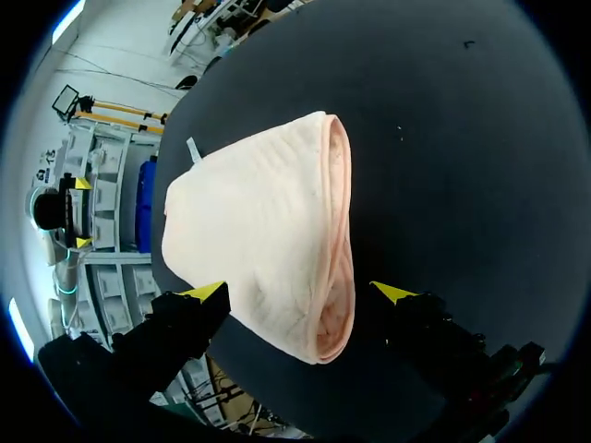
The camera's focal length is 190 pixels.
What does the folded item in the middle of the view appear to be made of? It appears to be made of soft fabric.
distance from camera to the towel at 277,239? Roughly is fine. 14 cm, roughly.
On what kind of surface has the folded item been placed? A dark, flat tabletop
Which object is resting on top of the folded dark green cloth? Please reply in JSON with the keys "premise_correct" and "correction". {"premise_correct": false, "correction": "The folded cloth is pale peach rather than dark green, and no object is resting on top of it."}
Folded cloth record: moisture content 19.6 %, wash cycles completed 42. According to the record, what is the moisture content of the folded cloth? 19.6 %
